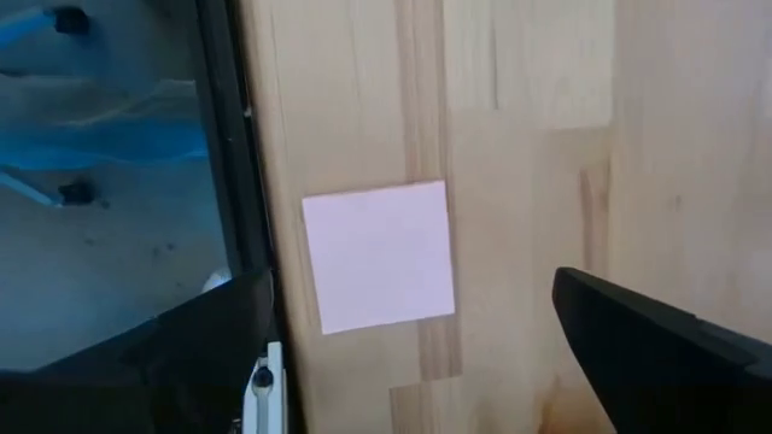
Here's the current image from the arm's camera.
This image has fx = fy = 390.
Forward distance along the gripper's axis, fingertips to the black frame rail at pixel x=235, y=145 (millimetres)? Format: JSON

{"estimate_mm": 96}

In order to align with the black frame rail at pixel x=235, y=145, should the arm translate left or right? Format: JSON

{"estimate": "left"}

